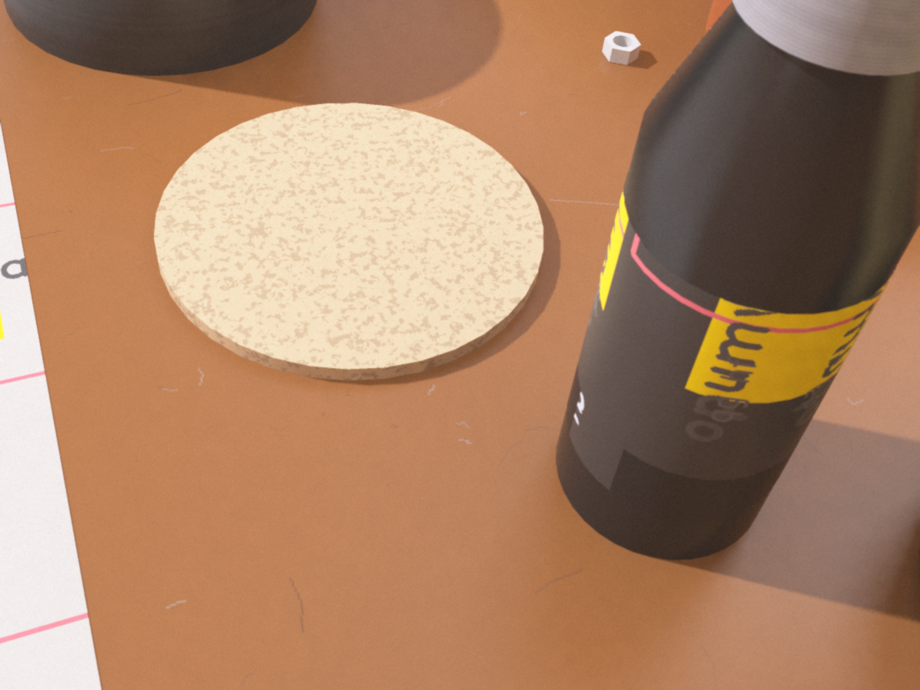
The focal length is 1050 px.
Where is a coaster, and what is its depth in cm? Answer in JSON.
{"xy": [349, 241], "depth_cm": 25.5}
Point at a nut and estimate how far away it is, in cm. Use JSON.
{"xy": [621, 47], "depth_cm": 31.8}
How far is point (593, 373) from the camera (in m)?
0.190
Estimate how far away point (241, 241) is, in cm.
25.2
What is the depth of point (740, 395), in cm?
16.9
